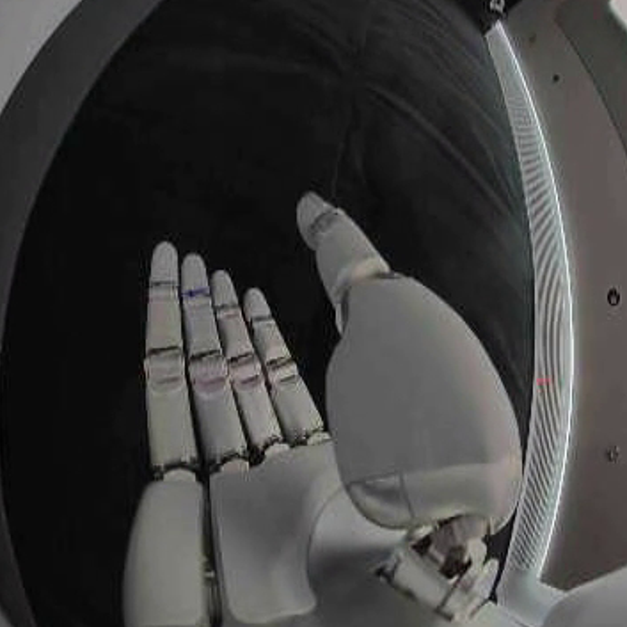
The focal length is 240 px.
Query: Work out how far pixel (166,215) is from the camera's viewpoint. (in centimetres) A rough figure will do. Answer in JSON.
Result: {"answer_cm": 49}
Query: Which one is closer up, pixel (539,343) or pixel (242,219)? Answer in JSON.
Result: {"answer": "pixel (242,219)"}
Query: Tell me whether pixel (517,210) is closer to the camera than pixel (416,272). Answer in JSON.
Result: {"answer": false}
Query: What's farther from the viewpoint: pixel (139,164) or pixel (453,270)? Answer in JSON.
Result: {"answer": "pixel (453,270)"}
